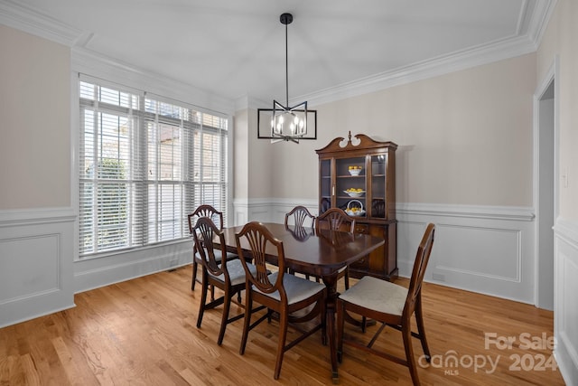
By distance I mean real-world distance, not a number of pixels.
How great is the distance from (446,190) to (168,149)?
379cm

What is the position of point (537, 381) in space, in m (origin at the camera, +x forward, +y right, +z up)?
(1.72, 1.59, -1.20)

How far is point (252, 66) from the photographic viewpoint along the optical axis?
3498 millimetres

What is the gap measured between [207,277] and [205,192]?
2.29 m

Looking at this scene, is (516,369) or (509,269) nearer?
(516,369)

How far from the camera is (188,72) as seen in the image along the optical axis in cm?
366

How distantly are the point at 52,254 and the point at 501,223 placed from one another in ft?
15.3

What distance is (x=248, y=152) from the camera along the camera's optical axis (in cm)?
467

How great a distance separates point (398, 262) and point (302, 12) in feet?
10.3

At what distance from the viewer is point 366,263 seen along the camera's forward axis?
345cm

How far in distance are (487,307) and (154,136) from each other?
446 centimetres

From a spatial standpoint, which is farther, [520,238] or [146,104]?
[146,104]

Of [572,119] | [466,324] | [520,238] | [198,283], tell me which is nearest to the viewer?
[572,119]

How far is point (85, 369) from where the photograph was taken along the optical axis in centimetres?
184

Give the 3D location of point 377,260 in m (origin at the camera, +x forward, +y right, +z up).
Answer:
(3.36, 1.11, -0.84)

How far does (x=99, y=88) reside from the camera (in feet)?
10.7

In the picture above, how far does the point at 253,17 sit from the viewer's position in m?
2.49

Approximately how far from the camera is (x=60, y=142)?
8.85ft

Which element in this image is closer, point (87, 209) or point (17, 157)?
point (17, 157)

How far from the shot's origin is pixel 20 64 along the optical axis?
2443mm

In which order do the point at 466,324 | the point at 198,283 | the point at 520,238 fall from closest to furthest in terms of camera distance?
the point at 466,324 < the point at 520,238 < the point at 198,283

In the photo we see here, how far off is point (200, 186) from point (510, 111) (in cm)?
415

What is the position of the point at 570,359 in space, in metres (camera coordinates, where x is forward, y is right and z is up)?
(1.65, 1.72, -1.02)
